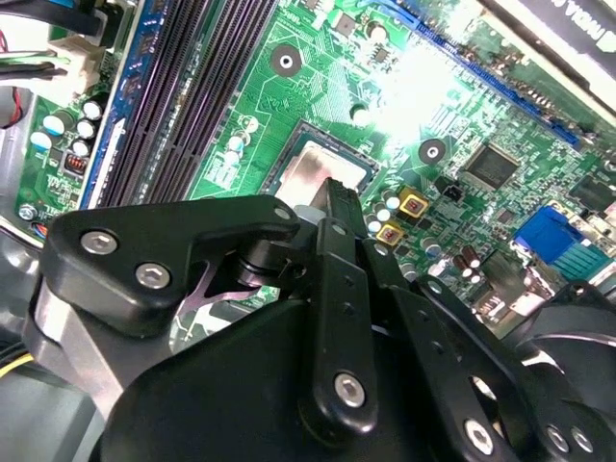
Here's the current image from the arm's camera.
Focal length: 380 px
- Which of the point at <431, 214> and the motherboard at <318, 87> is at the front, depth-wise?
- the motherboard at <318, 87>
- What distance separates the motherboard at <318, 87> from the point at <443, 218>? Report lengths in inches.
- 3.5 inches
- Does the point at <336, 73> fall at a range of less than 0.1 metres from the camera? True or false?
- false
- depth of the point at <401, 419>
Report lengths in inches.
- 2.8 inches
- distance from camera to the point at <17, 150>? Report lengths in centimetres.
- 16.9 centimetres
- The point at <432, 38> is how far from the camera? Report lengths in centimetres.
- 13.6 centimetres
